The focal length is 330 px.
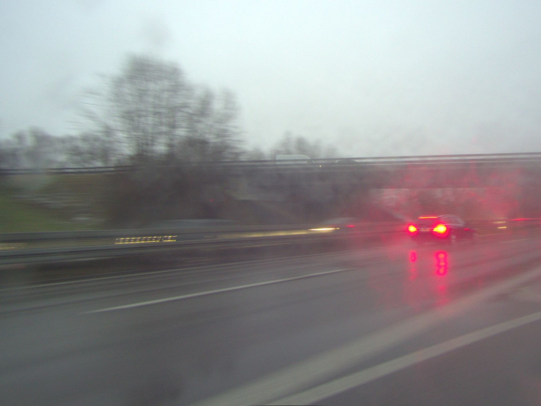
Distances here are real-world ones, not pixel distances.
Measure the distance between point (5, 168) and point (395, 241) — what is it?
34.3 meters

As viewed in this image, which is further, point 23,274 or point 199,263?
point 199,263

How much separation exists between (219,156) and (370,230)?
62.1ft

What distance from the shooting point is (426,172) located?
3720 cm

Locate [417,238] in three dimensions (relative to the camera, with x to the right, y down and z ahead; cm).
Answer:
(662, 153, 1465)

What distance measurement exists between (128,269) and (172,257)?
1.57 m

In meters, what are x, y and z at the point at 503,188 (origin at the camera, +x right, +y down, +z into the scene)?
(26.02, -1.57, 35.69)

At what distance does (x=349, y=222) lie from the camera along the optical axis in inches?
648

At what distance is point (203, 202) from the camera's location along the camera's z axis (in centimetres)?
3474

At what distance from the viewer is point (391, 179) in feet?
125

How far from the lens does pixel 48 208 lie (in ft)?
114

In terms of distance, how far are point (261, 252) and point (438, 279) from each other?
6978mm

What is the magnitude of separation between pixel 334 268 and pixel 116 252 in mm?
6248

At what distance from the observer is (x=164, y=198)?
32.8 m

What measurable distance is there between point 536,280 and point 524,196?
42.3m

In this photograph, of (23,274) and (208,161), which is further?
(208,161)

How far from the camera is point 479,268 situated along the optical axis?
818cm

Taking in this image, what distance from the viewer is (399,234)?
15236mm

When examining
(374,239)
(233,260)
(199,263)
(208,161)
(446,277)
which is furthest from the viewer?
(208,161)

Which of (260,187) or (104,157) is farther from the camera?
(260,187)

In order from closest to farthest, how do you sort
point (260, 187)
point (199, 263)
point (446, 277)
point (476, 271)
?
point (446, 277), point (476, 271), point (199, 263), point (260, 187)

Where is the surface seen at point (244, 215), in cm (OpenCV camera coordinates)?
(-272, 127, 3541)

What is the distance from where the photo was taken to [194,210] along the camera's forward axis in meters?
29.8
